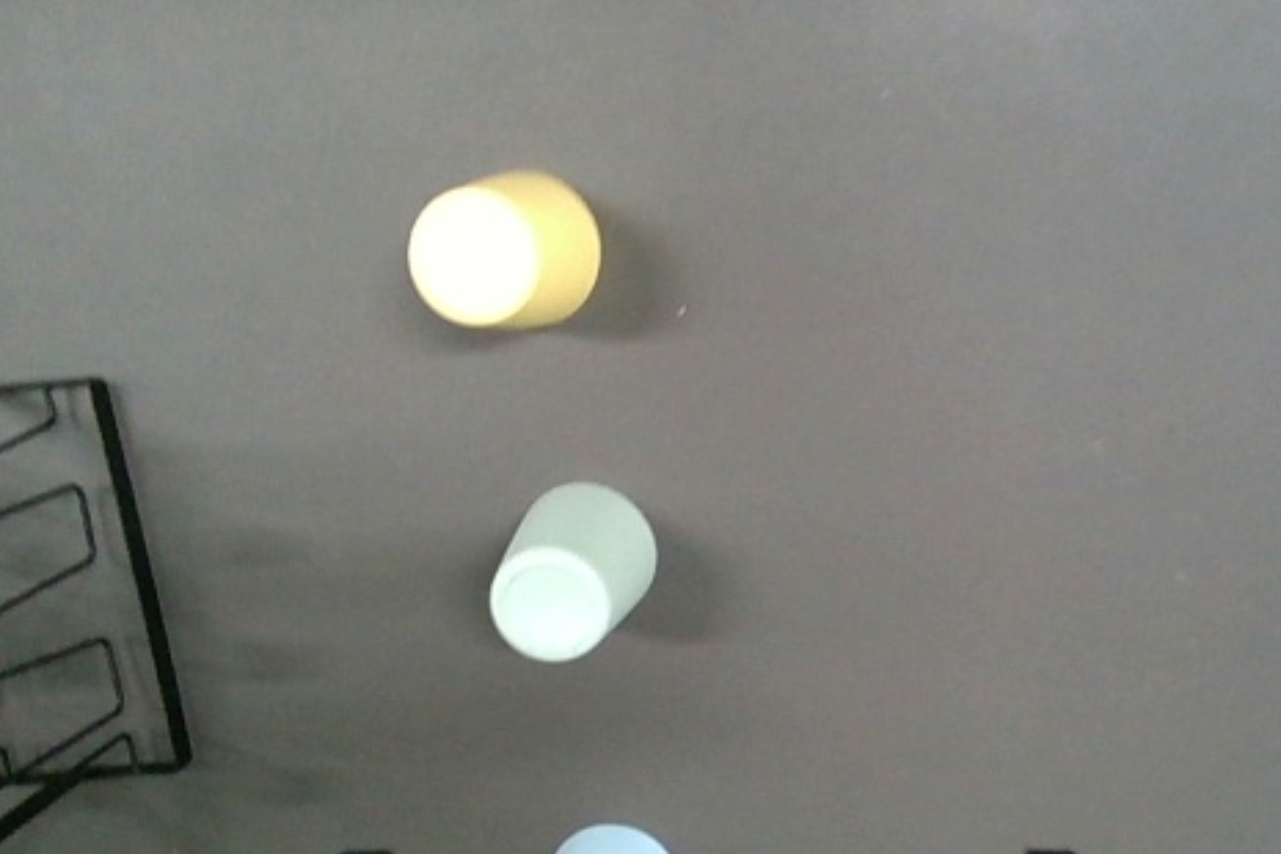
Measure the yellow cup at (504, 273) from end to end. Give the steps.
Real size ≈ 7.1 cm
Edges: (504, 174), (504, 329)
Apparent size = 329 − 174 = 155 px
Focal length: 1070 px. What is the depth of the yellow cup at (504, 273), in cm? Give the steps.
Distance from the camera = focal length × real size / apparent size = 1070 × 7.1 / 155 = 49.0 cm
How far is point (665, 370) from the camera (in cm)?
54.5
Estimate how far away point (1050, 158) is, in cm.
51.0
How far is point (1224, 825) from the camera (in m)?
0.605
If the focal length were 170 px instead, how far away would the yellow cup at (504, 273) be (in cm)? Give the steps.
Distance from the camera = focal length × real size / apparent size = 170 × 7.1 / 155 = 7.8 cm
